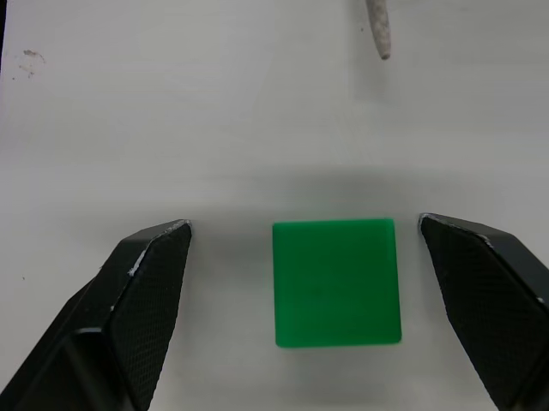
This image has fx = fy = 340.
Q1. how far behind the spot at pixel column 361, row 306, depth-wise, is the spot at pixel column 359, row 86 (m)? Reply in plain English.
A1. The distance from the camera to the spot at pixel column 359, row 86 exceeds that to the spot at pixel column 361, row 306 by 0.021 meters.

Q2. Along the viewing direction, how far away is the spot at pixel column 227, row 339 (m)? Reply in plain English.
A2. Measured from the camera, the spot at pixel column 227, row 339 is 0.095 meters away.

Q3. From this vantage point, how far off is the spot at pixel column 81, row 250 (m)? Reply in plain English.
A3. The estimated depth of the spot at pixel column 81, row 250 from the camera is 0.102 meters.

